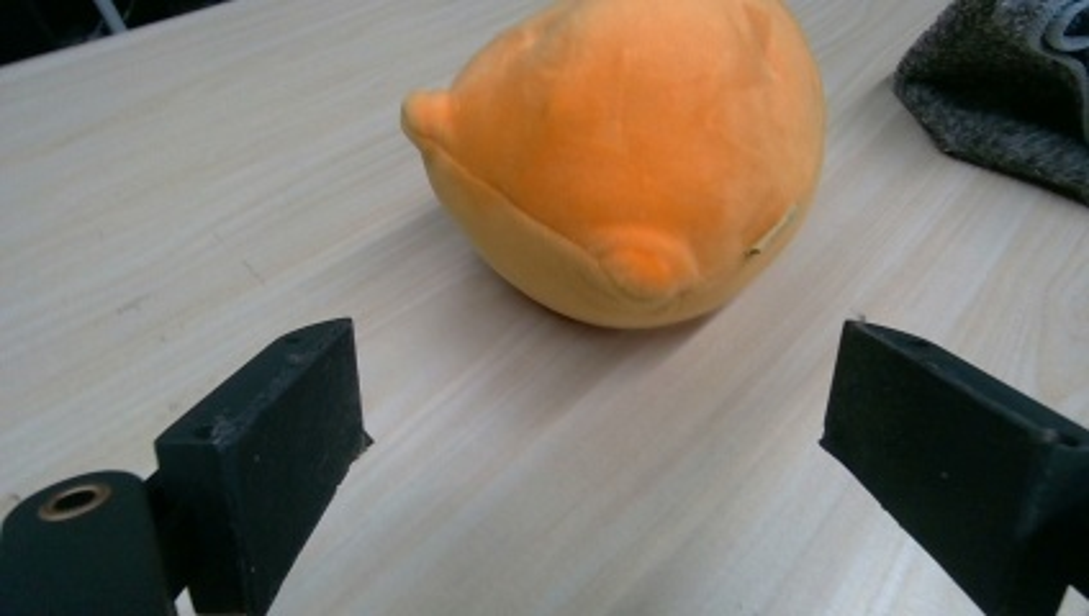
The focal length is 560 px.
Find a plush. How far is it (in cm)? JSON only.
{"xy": [617, 137], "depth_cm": 15.1}
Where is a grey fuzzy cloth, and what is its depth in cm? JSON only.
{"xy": [992, 73], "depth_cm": 29.3}
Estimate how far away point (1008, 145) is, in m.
0.27
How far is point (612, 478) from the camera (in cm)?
18.0
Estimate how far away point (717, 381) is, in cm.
20.4
